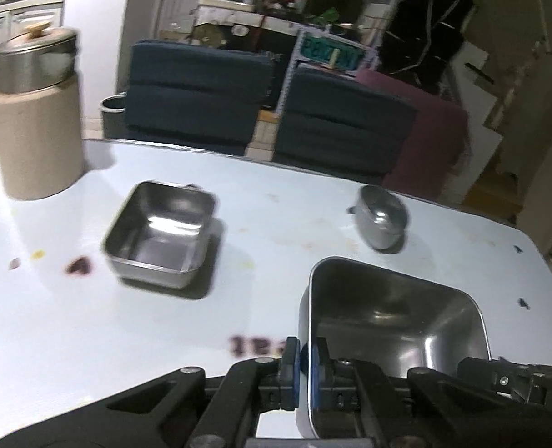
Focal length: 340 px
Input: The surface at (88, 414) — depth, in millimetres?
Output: 61 mm.
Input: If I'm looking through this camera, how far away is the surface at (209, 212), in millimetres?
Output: 400 mm.
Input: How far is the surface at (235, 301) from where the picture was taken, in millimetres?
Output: 352 mm.
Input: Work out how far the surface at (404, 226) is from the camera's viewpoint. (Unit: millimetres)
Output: 472 mm.
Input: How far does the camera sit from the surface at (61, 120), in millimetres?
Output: 360 mm.
